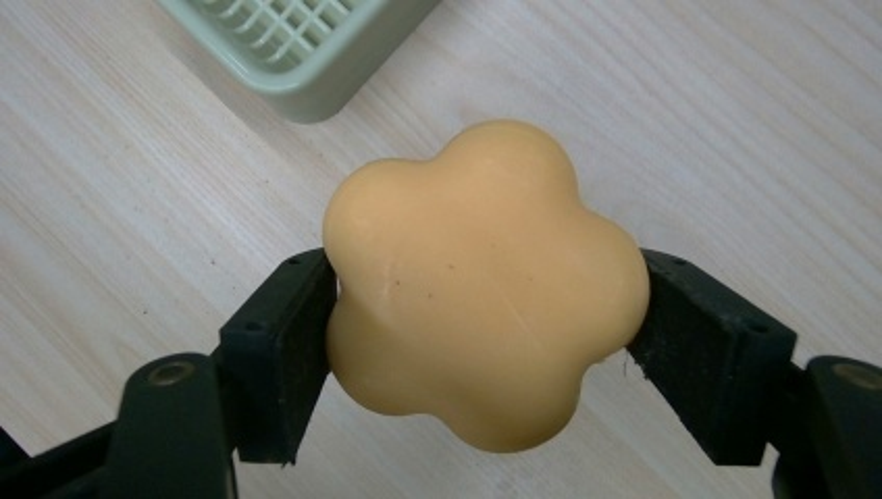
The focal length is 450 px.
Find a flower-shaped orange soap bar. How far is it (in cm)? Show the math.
Position in the image: (494, 281)
Edges: (372, 164), (567, 418)
Size in the image = √((567 − 372)² + (418 − 164)²) = 320 px
Real size ≈ 5.4 cm
Depth = focal length × real size ÷ size in the image = 450 × 5.4 ÷ 320 = 7.6 cm
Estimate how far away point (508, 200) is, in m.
0.07
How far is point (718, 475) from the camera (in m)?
0.18
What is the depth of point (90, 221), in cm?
19.9
